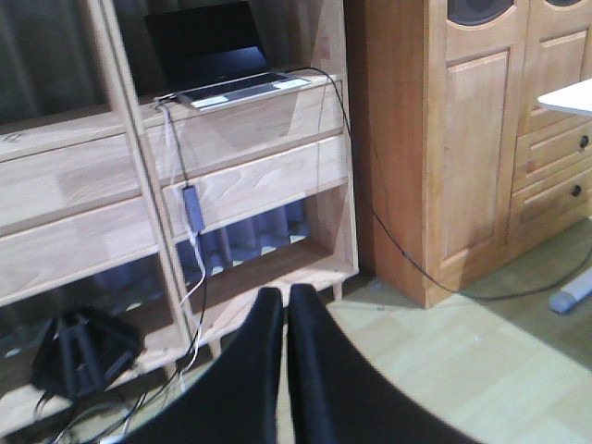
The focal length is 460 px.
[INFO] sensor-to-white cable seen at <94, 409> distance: 130.5 cm
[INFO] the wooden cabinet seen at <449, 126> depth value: 129.2 cm
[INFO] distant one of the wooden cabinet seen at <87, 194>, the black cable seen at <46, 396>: The black cable
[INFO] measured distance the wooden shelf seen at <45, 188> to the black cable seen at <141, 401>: 68.5 cm
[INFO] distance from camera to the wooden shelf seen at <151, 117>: 106.9 cm
